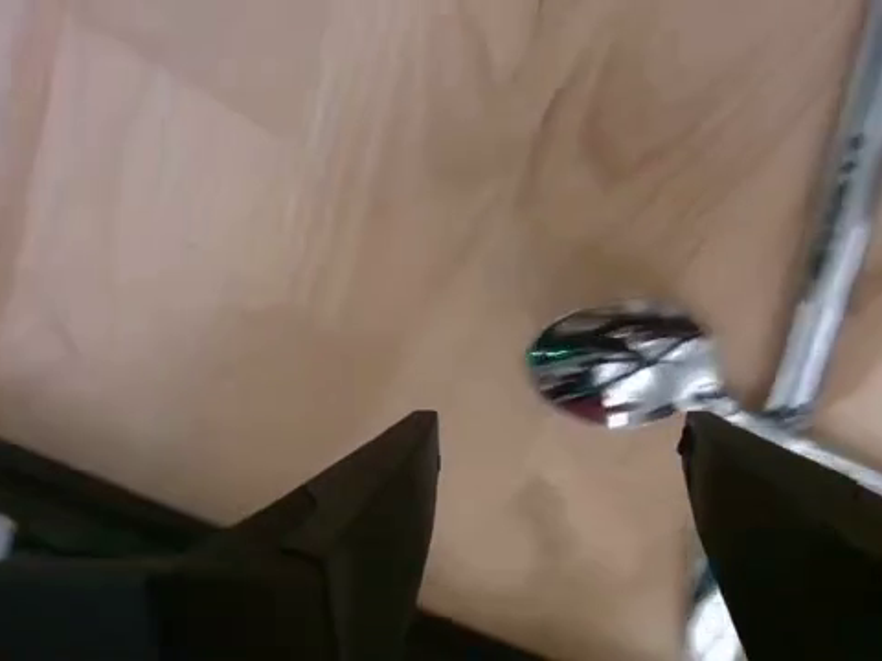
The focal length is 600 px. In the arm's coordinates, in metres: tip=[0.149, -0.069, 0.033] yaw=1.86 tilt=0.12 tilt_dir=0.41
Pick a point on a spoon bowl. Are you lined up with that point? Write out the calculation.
Spoon bowl: pixel (620, 364)
Spot straight below the gripper: (554, 334)
Gap right in the picture ≈ 0.017 m
Gap up in the picture ≈ -0.007 m
Picture right, in the arm's axes = (cos(yaw), sin(yaw)) = (cos(1.86), sin(1.86)) = (-0.285, 0.958)
Picture up, in the arm's axes = (-sin(yaw), cos(yaw)) = (-0.958, -0.285)
Move = gap right · picture right + gap up · picture up = 0.017 · (-0.285, 0.958) + (-0.007) · (-0.958, -0.285) = (0.002, 0.018) m
Target = tip + move = (0.149, -0.069) + (0.002, 0.018) = (0.151, -0.051) m
Length of the move = √(0.002² + 0.018²) = 0.018 m
Lined up (within 0.02 m)? 0.018 < 0.02, so yes
